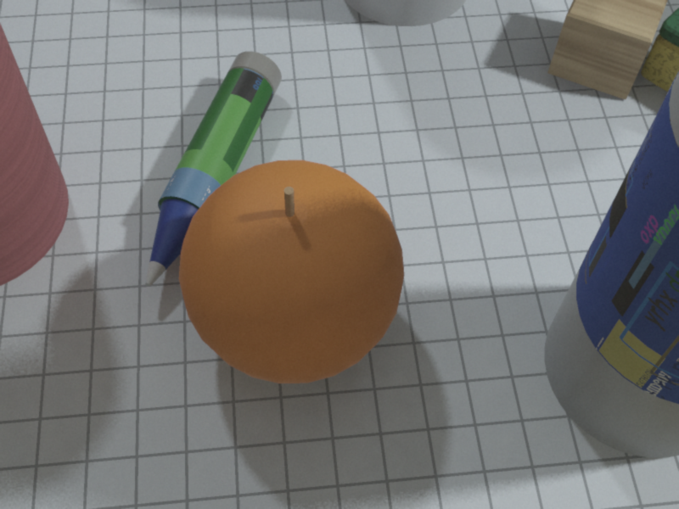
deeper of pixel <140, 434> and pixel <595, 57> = pixel <595, 57>
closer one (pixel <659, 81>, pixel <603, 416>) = pixel <603, 416>
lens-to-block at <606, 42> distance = 32 cm
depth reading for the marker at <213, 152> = 29 cm
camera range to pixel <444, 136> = 32 cm
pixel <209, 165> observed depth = 29 cm
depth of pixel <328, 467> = 26 cm
